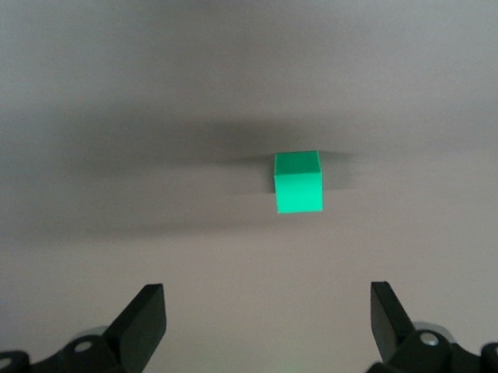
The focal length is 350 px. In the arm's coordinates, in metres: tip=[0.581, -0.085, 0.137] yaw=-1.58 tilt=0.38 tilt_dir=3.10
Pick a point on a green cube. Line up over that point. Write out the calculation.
Green cube: pixel (298, 168)
Going straight down, the gripper lands at: (275, 181)
Offset right in the image ≈ 0.017 m
Offset up in the image ≈ 0.005 m
Image right, in the arm's axes = (cos(yaw), sin(yaw)) = (cos(-1.58), sin(-1.58)) = (-0.009, -1.000)
Image up, in the arm's axes = (-sin(yaw), cos(yaw)) = (1.000, -0.009)
Move = offset right × image right + offset up × image up = 0.017 × (-0.009, -1.000) + 0.005 × (1.000, -0.009) = (0.005, -0.017) m
Target = tip + move = (0.581, -0.085) + (0.005, -0.017) = (0.586, -0.102) m
Distance to move = √(0.005² + (-0.017)²) = 0.018 m
Lined up already (within 0.02 m)? 0.018 < 0.02, so yes
